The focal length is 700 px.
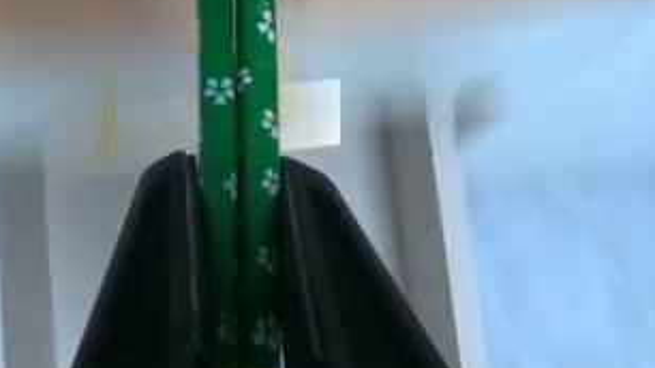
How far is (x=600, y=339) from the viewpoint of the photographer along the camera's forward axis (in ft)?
3.420

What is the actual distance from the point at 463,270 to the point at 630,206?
0.642 m

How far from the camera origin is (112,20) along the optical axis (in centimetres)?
23.7

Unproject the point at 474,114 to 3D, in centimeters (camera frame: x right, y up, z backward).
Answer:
(10.2, 5.0, -54.1)

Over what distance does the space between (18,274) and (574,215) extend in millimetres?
775

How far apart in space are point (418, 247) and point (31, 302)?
0.316 meters

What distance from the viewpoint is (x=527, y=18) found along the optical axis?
0.314 metres

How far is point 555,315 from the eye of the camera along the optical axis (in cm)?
103.7

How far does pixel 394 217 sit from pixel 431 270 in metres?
0.093

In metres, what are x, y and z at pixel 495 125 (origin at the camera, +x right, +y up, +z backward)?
(0.129, 0.047, -0.600)

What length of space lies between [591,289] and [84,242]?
28.34 inches

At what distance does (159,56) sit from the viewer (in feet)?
0.787

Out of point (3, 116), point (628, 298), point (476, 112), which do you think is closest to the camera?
point (3, 116)

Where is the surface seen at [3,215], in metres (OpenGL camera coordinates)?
(-0.251, -0.024, -0.509)

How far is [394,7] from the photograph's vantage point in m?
0.251

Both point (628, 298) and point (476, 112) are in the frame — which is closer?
point (476, 112)

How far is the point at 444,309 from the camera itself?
0.506m

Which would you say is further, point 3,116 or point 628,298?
point 628,298

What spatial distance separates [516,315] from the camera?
103.0 cm

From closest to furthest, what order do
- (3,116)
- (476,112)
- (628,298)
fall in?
(3,116)
(476,112)
(628,298)

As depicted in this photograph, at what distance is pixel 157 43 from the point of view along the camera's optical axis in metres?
0.238
